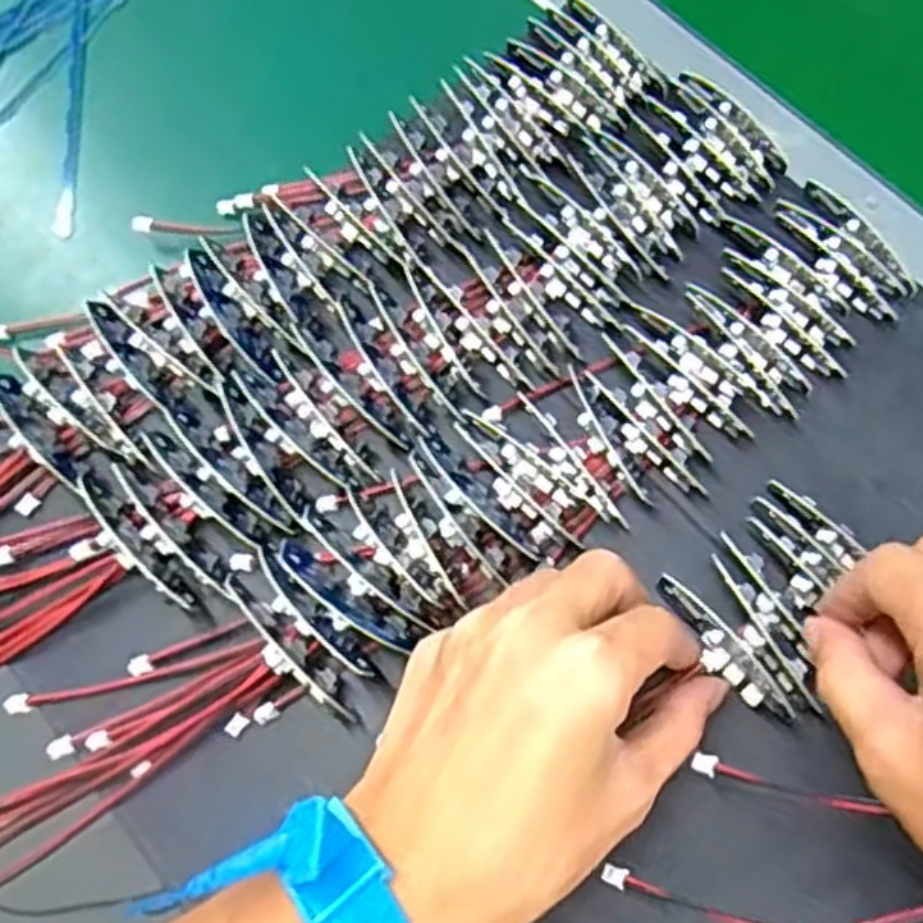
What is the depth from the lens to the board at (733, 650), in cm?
32.5
